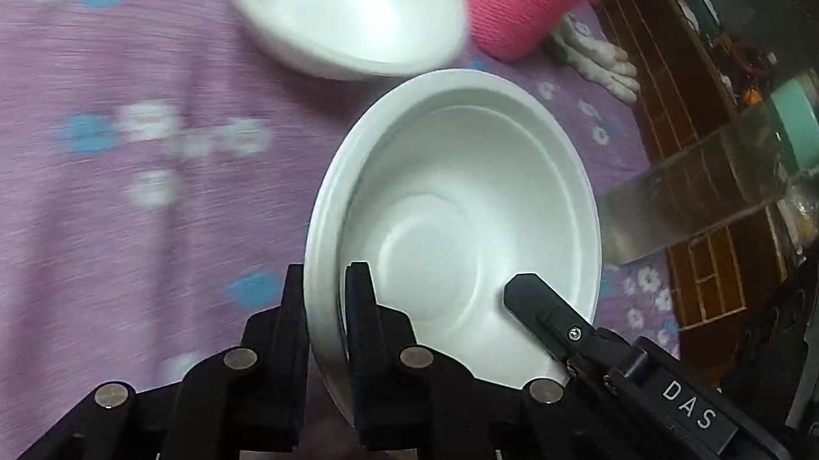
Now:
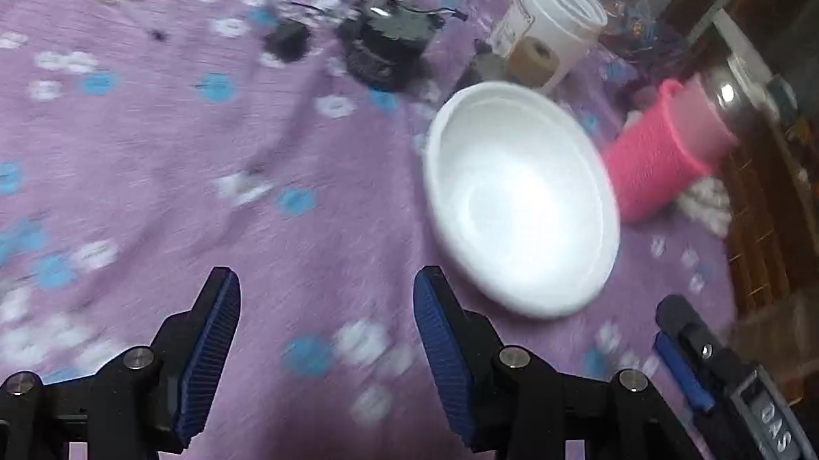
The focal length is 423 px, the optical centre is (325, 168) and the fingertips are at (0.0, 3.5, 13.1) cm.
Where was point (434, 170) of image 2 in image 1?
out of view
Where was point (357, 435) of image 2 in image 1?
[138, 221]
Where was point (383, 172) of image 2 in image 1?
out of view
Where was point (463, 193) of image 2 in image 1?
out of view
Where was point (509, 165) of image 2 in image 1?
out of view
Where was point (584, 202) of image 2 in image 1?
out of view
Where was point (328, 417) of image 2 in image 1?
[102, 194]
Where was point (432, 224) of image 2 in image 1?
[232, 3]
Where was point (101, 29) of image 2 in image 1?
out of view
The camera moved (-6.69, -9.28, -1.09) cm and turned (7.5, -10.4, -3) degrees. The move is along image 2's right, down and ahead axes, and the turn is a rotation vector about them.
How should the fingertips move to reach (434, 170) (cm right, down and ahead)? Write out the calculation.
In image 1: out of view, so can't triangulate
Estimated depth ~ 21.2 cm
Right of the camera = (x - centre x) * depth / focal length = (434 - 325) * 21.2 / 423 = 5.5 cm
Down from the camera = (y - centre y) * depth / focal length = (170 - 168) * 21.2 / 423 = 0.1 cm
From the fingertips = (right, down, depth) - fingertips = (5.5, 0.1, 21.2) - (0.0, 3.5, 13.1) = (5.5, -3.4, 8.1) cm
Between the fingers? no
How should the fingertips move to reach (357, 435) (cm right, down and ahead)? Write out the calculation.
In image 1: (138, 221)
Lens distortion: too large to triangulate
Estimated depth ~ 18.4 cm
Right of the camera ~ 1.7 cm
Down from the camera ~ 13.6 cm
From the fingertips = (right, down, depth) - fingertips = (1.7, 13.6, 18.4) - (0.0, 3.5, 13.1) = (1.7, 10.1, 5.3) cm
Between the fingers? no
